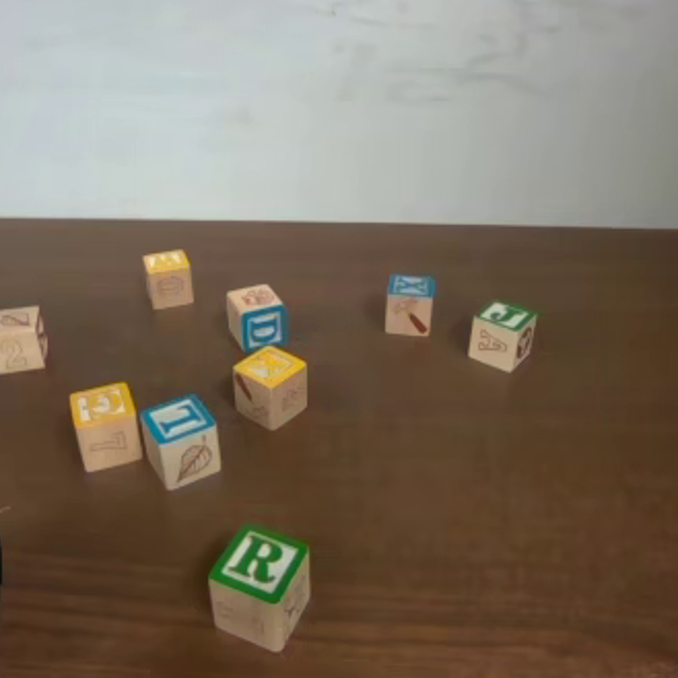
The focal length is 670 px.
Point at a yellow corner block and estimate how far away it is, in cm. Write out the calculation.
Location: (102, 402)
Opposite edges: (73, 412), (131, 397)
Size in the image = √((131 - 73)² + (412 - 397)²) = 60 px
Actual size ≈ 3.0 cm
Distance from the camera = focal length × actual size / size in the image = 670 × 3.0 / 60 = 33.5 cm
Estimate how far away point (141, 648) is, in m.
0.261
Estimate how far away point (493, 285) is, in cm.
52.0
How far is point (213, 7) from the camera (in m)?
0.536
